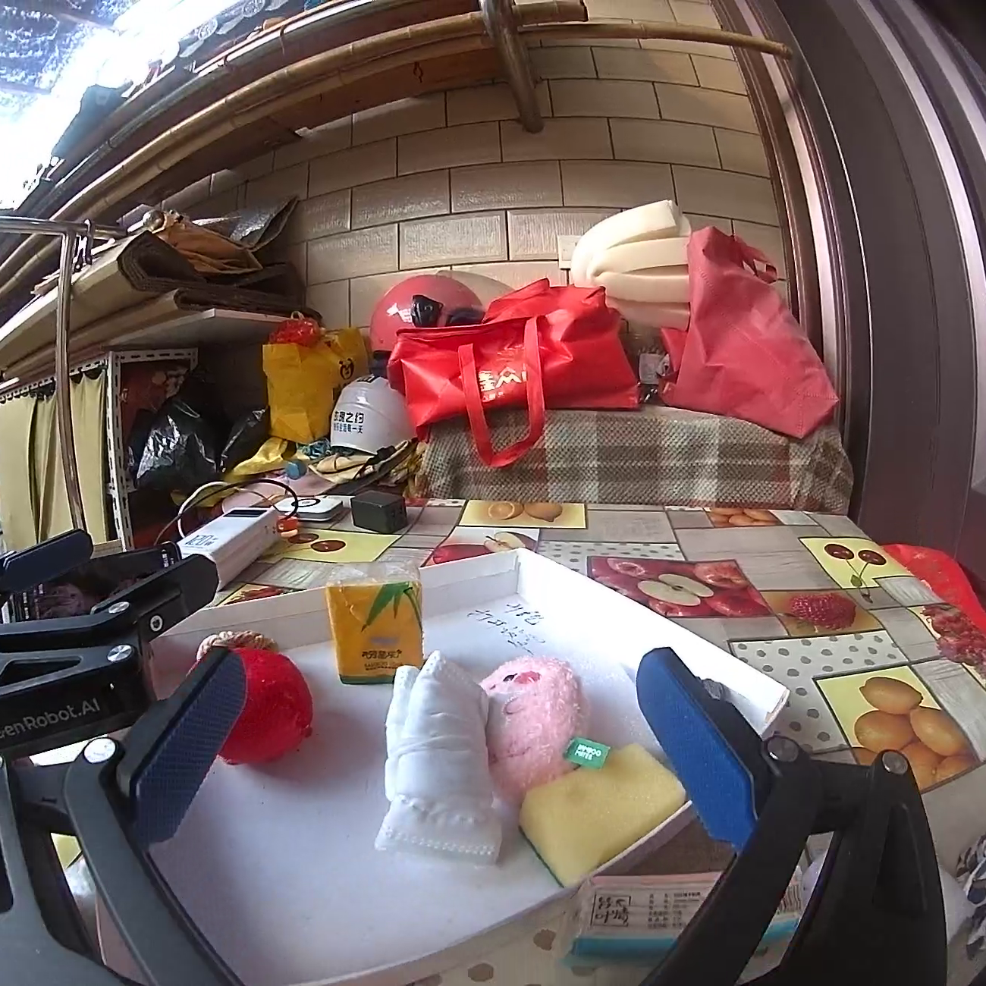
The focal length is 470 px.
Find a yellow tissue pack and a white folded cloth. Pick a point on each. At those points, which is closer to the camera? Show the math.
Yellow tissue pack: at (375, 625), depth ~ 25.5 cm
White folded cloth: at (438, 758), depth ~ 15.4 cm
Depths: 15.4 < 25.5
Answer: white folded cloth
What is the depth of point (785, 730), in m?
0.19
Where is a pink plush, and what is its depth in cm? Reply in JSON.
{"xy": [535, 717], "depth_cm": 17.7}
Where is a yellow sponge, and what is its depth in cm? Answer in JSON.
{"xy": [598, 808], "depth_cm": 14.4}
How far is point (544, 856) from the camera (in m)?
0.14
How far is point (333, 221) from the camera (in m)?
1.05
